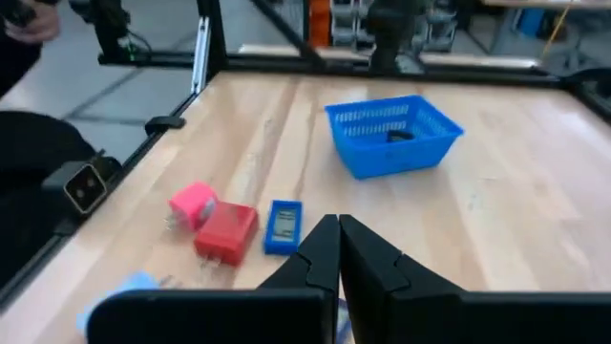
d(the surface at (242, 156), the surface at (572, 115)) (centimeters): 56.9
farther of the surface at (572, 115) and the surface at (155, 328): surface at (572, 115)
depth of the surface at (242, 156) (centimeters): 43.7
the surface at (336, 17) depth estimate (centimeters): 201.1
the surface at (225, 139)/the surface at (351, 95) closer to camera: surface at (225, 139)
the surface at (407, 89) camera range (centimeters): 61.3
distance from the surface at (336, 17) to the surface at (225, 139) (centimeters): 184.4
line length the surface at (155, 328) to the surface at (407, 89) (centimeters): 64.4
